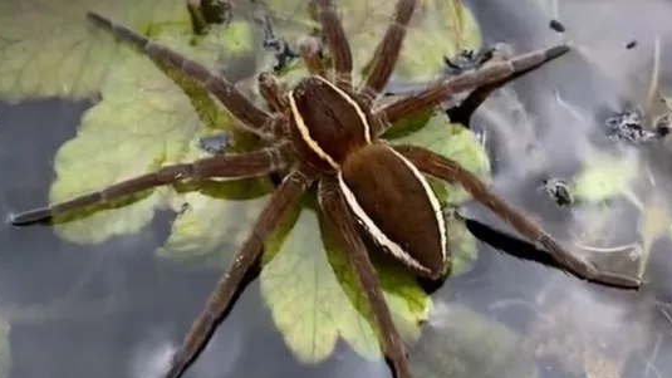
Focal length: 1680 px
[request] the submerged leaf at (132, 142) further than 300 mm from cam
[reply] No.
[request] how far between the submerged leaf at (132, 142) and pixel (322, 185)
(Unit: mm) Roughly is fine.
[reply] I get 16 mm.
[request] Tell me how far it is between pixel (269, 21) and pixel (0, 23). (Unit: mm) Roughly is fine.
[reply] Just about 23 mm.
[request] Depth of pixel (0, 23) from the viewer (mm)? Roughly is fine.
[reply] 144 mm or so.
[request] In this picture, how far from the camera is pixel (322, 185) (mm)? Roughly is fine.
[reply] The camera is 139 mm from pixel (322, 185).
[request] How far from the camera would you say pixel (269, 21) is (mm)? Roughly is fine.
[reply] Around 145 mm.
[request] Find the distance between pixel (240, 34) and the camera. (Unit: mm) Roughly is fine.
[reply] Pixel (240, 34) sits about 144 mm away.
